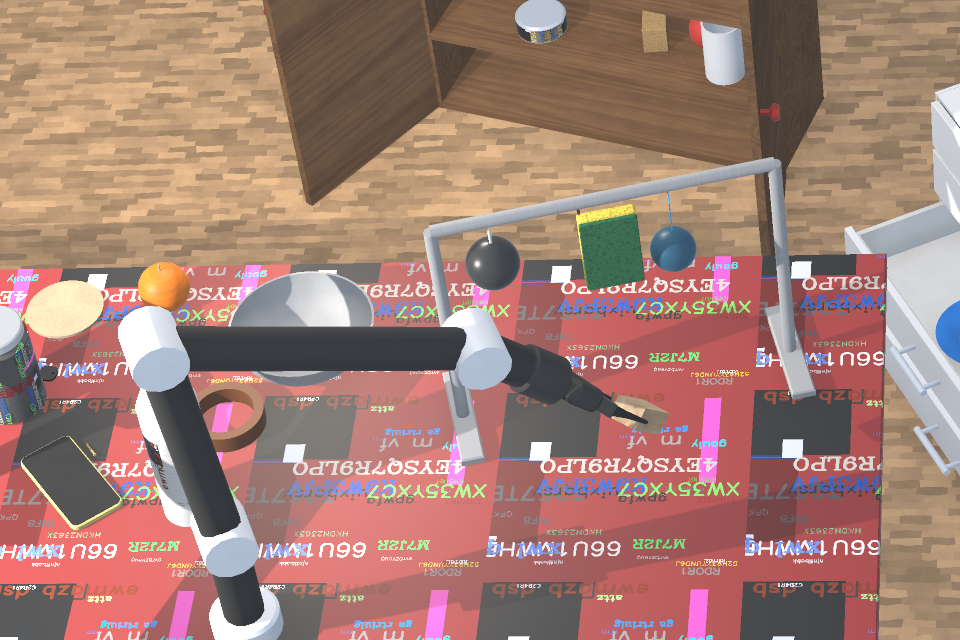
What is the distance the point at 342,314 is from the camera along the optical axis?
4497mm

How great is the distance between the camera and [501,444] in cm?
432.6

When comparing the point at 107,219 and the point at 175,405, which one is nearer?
the point at 175,405

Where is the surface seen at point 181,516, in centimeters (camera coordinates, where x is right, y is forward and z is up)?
(-37.0, 427.9, -24.4)

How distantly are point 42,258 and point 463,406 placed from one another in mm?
1585

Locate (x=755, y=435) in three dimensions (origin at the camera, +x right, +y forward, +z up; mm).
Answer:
(342, 4284, -143)

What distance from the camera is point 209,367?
3.826 metres

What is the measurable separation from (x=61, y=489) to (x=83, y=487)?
28mm

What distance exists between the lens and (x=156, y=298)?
4.526 meters

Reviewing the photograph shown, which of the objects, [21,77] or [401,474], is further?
[21,77]

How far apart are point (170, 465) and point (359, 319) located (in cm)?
38.8

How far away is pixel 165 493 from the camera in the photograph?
425.9 centimetres

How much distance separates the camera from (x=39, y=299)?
4610 mm

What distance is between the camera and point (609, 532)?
420.1 centimetres

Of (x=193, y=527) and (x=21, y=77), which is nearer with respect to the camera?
(x=193, y=527)

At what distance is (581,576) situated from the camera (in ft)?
13.637

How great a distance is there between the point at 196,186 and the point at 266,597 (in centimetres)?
177.5

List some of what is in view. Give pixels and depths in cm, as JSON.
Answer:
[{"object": "ball", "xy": [492, 263], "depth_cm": 414.9}, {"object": "phone", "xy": [71, 482], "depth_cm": 435.9}]
